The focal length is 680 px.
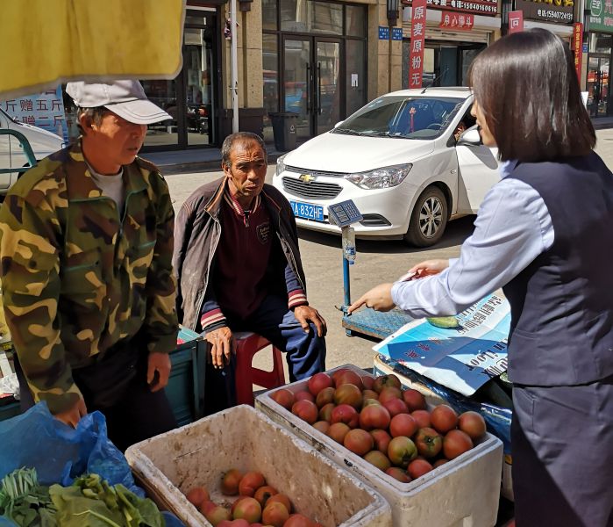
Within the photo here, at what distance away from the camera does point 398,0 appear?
17.8 metres

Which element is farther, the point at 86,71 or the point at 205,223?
the point at 205,223

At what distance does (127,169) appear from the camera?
7.27 feet

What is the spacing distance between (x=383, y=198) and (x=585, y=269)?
5.22m

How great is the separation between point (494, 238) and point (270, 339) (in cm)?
184

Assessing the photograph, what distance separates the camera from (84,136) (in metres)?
2.05

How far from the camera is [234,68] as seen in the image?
1467 cm

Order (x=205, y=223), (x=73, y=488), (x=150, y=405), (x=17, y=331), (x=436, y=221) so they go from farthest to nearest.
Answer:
(x=436, y=221)
(x=205, y=223)
(x=150, y=405)
(x=17, y=331)
(x=73, y=488)

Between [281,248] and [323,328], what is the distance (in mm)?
471

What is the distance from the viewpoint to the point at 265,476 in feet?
7.50

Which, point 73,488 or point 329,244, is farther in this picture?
point 329,244

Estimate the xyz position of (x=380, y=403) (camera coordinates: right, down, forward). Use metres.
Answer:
(0.26, 0.50, 2.41)

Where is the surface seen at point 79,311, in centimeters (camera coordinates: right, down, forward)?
(-69, 15, 206)

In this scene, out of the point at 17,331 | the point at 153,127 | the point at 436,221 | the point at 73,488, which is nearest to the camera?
the point at 73,488

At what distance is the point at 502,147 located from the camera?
185 cm

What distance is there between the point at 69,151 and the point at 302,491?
4.17 ft

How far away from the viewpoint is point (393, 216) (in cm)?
707

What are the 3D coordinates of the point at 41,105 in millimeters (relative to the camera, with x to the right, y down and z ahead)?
(-4104, -2439, 10484)

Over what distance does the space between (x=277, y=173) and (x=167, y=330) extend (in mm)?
5691

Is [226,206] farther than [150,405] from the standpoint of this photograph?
Yes

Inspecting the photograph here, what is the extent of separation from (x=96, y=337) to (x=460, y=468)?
1.18 metres

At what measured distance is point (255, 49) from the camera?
50.0ft

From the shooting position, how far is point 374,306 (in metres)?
2.24
